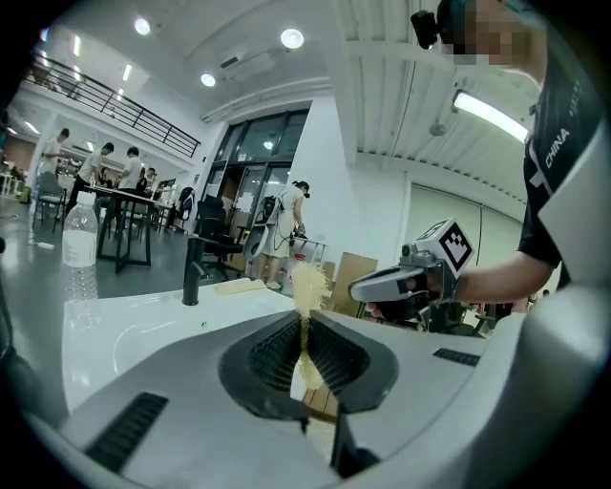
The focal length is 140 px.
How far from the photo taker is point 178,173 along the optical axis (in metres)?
4.589

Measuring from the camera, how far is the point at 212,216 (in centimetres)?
186.2

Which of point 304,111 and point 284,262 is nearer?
point 284,262

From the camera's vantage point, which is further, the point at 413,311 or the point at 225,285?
the point at 225,285

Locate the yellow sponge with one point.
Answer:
[309,284]

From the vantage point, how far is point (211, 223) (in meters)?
1.665

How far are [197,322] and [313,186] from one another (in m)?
2.839

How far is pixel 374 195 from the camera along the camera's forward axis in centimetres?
238.9

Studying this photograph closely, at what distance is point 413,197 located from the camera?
7.270 ft

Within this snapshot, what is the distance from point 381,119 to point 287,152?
2521 mm

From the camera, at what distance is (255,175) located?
3693 mm

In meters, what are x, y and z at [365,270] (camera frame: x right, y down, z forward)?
(1.054, 0.505, 2.315)

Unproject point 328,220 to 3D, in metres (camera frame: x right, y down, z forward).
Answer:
(0.475, -0.391, 2.628)

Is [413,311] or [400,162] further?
[400,162]

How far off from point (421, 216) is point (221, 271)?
3367 mm

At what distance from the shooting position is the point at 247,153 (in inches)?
153.50

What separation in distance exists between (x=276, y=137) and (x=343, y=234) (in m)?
3.414

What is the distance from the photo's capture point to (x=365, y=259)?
7.691ft
